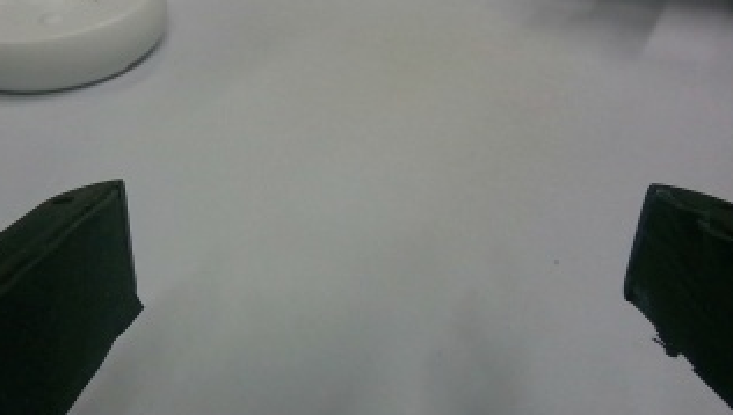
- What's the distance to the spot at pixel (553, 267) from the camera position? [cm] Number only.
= 19.0
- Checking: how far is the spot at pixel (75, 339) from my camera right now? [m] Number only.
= 0.072
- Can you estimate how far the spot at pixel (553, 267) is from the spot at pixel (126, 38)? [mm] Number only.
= 223
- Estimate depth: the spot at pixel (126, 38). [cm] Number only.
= 24.1
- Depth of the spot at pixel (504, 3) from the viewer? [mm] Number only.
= 347
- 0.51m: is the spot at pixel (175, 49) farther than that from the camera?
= No
